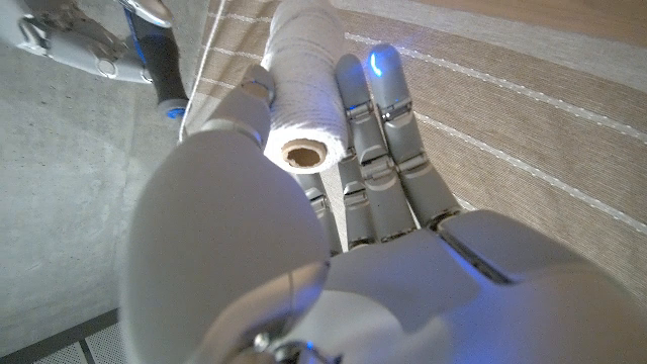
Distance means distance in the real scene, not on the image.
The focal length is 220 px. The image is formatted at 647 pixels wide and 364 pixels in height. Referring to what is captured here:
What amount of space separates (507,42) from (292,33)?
501mm

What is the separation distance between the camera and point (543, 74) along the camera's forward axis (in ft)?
1.31

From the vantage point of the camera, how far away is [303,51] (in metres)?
0.12

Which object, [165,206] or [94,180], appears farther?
[94,180]

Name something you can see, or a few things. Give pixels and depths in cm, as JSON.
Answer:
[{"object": "spool", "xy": [300, 96], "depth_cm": 10.3}]

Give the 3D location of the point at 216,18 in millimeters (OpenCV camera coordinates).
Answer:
(-380, -582, 840)

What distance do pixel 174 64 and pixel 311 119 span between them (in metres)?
0.22

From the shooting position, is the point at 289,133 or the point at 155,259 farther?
the point at 289,133

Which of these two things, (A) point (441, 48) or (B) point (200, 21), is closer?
(A) point (441, 48)

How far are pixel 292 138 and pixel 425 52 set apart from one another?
0.52m

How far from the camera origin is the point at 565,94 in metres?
0.39

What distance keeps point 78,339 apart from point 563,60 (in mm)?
1842

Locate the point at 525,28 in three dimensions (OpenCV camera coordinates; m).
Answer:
(0.376, -0.267, 0.410)

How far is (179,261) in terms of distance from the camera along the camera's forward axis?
4.5cm

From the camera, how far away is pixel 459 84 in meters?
0.46

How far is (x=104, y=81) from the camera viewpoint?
76.5cm

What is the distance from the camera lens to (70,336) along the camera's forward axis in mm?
1017

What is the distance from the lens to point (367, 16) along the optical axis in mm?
553
